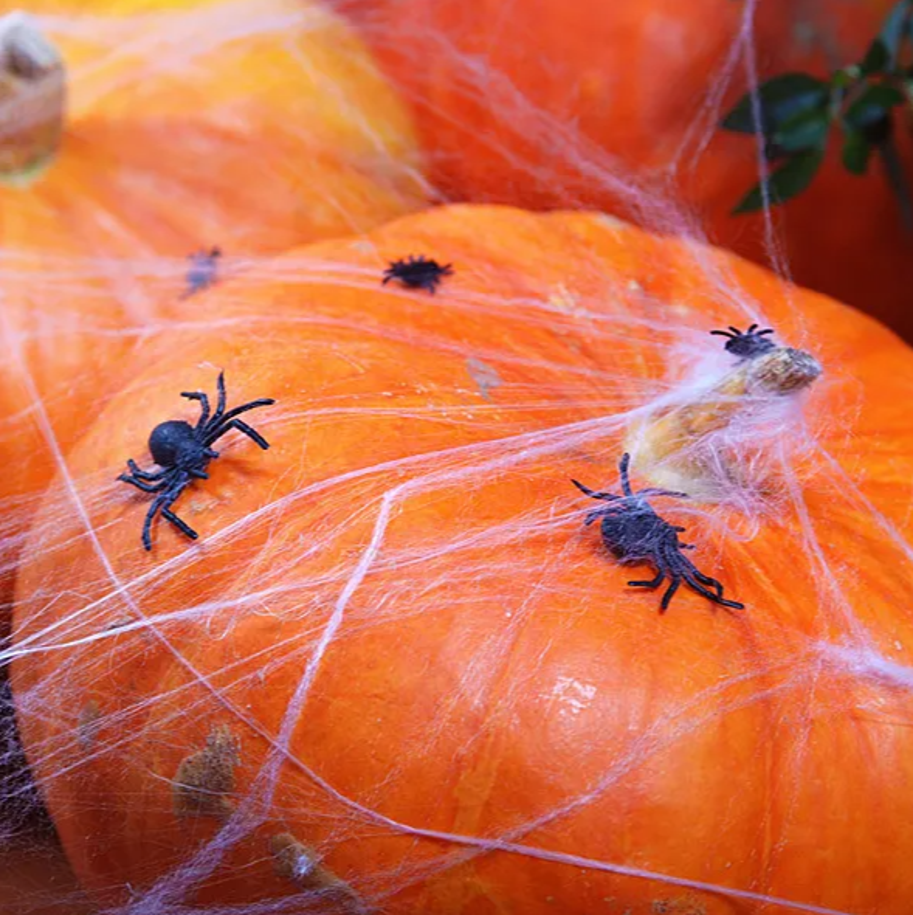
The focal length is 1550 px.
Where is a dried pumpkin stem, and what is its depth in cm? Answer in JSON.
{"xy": [712, 414], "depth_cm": 38.9}
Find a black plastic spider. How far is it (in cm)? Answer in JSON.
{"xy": [186, 455], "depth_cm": 35.9}
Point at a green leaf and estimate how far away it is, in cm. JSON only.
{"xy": [778, 103], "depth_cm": 53.7}
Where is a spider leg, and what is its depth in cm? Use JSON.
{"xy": [239, 411], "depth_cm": 36.3}
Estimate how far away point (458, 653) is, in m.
0.341
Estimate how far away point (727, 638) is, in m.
0.349
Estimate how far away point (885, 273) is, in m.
0.576
